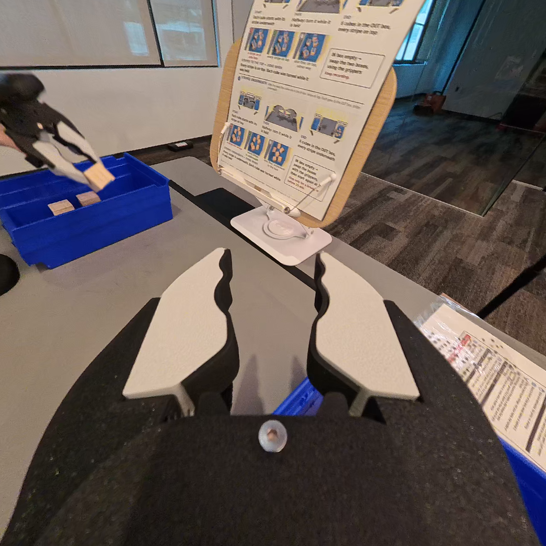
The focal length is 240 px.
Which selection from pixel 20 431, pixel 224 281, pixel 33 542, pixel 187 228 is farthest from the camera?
pixel 187 228

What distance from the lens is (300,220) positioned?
408 millimetres

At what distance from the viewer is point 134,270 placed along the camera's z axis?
0.472 m

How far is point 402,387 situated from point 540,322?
1965 mm

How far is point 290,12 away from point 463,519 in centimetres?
53.7

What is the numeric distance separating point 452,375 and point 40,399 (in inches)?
17.51

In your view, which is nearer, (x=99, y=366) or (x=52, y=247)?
(x=99, y=366)

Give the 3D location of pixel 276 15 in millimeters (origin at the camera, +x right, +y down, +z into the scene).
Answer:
(6, -402, 368)

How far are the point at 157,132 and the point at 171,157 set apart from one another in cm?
36.2

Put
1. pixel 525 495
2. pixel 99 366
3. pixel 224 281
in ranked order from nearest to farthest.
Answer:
1. pixel 99 366
2. pixel 224 281
3. pixel 525 495

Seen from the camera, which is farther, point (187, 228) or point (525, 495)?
point (187, 228)

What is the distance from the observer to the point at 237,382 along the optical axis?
1.103ft

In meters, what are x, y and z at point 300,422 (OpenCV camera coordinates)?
(0.006, 0.032, 0.051)

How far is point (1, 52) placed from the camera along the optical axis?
1775 millimetres

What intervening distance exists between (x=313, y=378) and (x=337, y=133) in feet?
1.184

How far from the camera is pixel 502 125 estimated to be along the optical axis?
4469 mm

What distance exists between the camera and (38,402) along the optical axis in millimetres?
305

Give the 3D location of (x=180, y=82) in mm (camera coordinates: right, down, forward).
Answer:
(-1044, -2149, 2666)

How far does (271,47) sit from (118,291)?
1.606ft

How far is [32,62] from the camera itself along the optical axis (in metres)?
1.898

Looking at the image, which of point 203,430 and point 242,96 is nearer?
point 203,430

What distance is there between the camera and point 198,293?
9.2 centimetres

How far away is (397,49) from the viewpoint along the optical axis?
0.912ft
